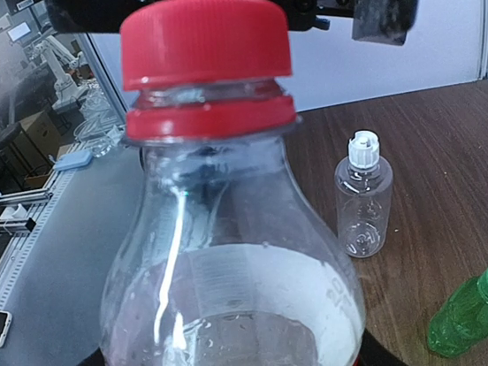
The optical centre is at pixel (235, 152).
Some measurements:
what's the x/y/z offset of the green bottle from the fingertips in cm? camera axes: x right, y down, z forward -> 19.9, 9.0, 8.4
